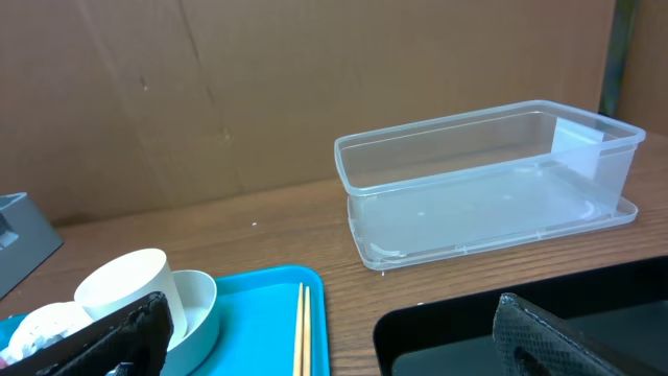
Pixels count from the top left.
The lateral offset of the cup near <136, 275> from the gripper fingertips is 17.6 centimetres left.
Weighing the chopstick near <303, 329> against the bowl near <195, 283>, the one closer to the hand is the chopstick.
The fingertips would come level with the cup near <136, 275> after a forward move of 16.8 centimetres.
